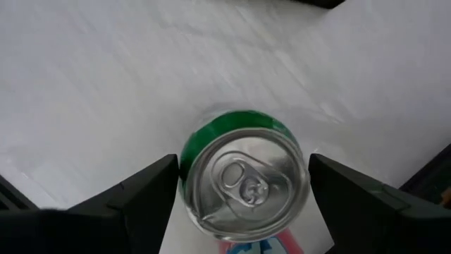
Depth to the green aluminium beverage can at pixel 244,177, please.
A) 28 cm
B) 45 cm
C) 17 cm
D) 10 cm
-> D)
